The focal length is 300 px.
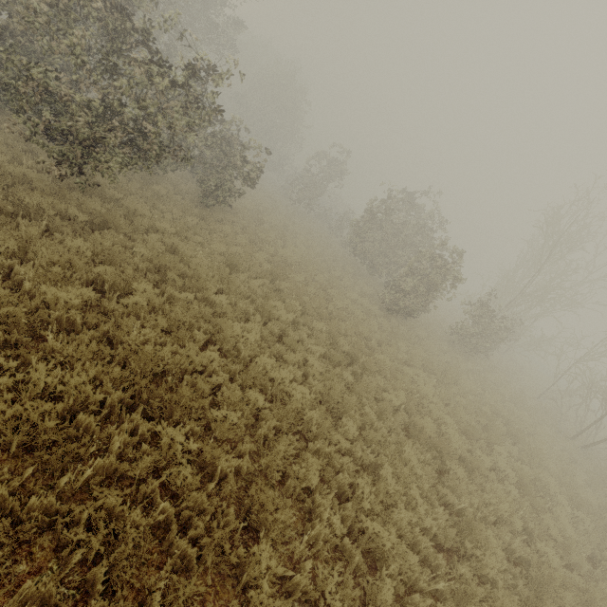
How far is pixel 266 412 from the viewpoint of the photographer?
18.7 feet

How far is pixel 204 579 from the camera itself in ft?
11.7

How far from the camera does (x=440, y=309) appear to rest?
28.5 metres

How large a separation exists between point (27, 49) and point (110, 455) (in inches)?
491

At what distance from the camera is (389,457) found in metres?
6.30

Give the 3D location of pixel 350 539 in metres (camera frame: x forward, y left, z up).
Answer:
(4.94, -0.76, -3.84)

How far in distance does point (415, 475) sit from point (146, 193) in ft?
42.1

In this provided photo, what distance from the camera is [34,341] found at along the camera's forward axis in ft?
15.9

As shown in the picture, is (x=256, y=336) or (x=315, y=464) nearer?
(x=315, y=464)

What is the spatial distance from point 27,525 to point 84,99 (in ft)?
30.4

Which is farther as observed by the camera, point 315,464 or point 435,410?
point 435,410

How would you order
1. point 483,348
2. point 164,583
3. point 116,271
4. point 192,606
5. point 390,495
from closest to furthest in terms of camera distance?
point 192,606
point 164,583
point 390,495
point 116,271
point 483,348

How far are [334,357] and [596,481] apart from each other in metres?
12.2

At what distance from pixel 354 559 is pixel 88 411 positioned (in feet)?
14.7

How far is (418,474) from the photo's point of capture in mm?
6844

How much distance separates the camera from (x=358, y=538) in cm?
489

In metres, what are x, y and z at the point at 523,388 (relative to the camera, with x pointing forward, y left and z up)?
(19.28, -13.95, -5.39)

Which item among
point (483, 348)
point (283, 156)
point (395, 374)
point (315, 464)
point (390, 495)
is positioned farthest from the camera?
point (283, 156)

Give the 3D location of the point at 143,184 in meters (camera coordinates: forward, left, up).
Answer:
(13.15, 6.92, 5.16)

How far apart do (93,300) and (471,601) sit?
838 cm

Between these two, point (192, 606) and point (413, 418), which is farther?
point (413, 418)

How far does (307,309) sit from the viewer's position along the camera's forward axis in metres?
10.8

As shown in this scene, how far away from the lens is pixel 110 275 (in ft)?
21.5
